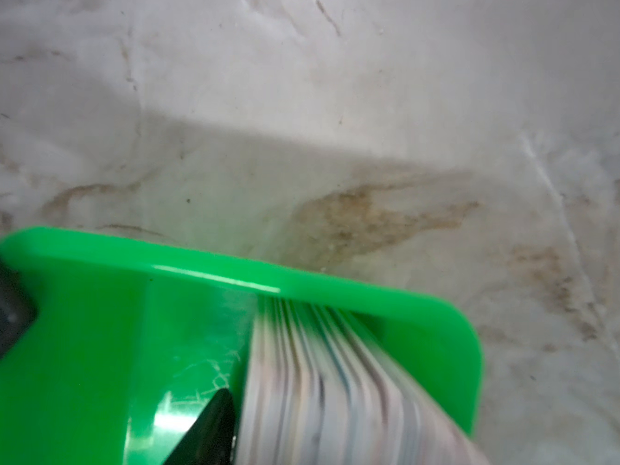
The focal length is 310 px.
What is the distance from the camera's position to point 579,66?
0.302 ft

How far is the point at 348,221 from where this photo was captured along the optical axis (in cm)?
9.7

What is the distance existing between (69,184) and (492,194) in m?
0.134

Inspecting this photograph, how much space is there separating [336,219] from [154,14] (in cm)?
8.3

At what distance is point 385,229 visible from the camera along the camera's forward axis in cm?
9.7

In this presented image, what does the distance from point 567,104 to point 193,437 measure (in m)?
0.135

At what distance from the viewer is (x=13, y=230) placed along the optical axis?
0.339 feet

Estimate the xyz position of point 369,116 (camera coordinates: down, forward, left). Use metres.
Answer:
(-0.034, 0.096, -0.018)

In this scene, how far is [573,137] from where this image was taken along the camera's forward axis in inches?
3.66

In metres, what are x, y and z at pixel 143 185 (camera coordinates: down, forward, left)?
(-0.014, 0.101, 0.053)

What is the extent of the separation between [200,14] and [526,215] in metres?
0.117

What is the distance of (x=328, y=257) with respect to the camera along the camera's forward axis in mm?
98

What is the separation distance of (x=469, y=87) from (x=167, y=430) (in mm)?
137

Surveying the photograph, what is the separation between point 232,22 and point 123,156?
0.172 feet

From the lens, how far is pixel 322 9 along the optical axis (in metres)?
0.096

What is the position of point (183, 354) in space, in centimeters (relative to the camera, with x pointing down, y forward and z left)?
(3.5, 9.8, 3.9)

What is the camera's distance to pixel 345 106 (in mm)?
96

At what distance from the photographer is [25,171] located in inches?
4.04
